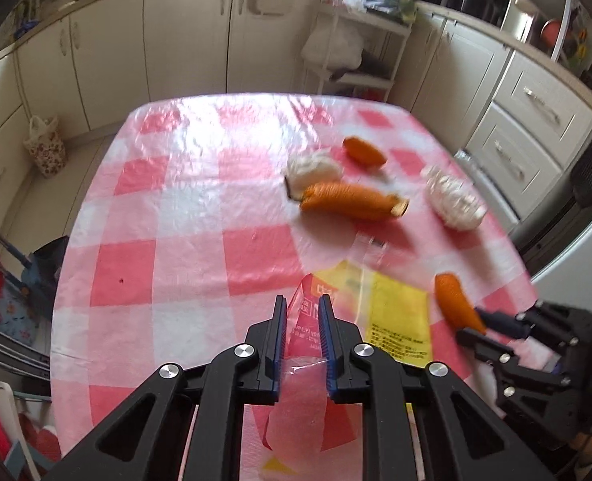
Query: depth from camera for the surface at column 293, row 401
Result: The surface at column 293, row 401 sits 10.0 cm from the camera.
Query: Say the depth of the surface at column 222, row 166.
Result: From the lens, the surface at column 222, row 166 is about 22.8 cm away.
Query: Give me the range from the camera to the surface at column 243, row 192.
Result: Looking through the camera, the surface at column 243, row 192 is about 21.2 cm away.
Query: please estimate depth for the surface at column 263, row 278
Result: Measured from the camera, the surface at column 263, row 278 is 16.7 cm away.
